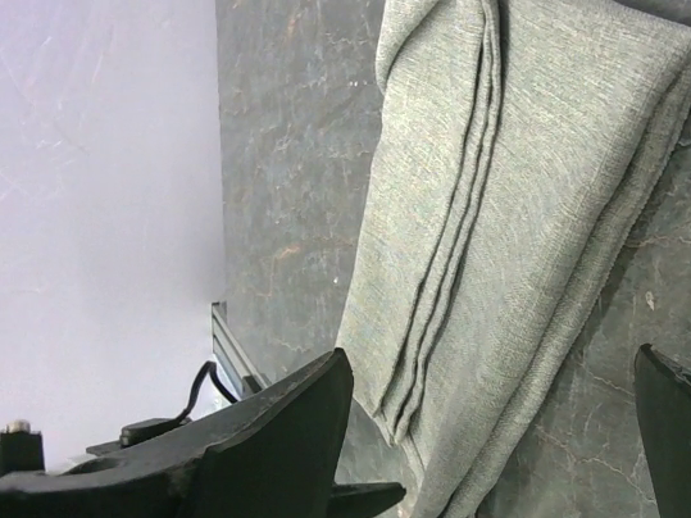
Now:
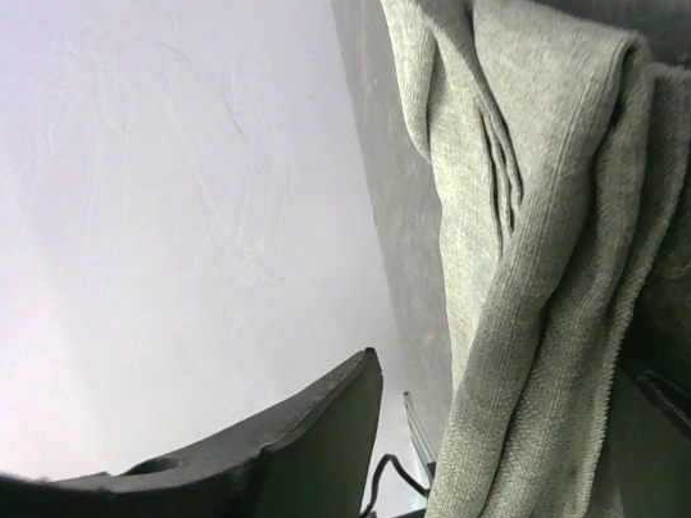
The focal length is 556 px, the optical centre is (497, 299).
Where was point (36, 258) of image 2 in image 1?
out of view
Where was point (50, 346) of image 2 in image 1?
out of view
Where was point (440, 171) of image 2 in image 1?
[396, 99]
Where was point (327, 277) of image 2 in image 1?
[143, 161]
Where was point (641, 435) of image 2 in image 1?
on the gripper
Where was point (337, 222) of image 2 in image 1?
[167, 102]
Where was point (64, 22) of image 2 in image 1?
out of view
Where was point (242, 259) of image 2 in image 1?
[31, 114]
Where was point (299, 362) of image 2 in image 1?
[91, 250]
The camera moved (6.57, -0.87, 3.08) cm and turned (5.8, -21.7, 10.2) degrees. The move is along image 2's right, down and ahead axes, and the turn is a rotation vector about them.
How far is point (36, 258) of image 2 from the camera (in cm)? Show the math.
Match in image 1: out of view, so can't triangulate
Estimated depth: about 65.8 cm
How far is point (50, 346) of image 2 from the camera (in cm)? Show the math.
Match in image 1: out of view, so can't triangulate
Estimated depth: about 67.5 cm
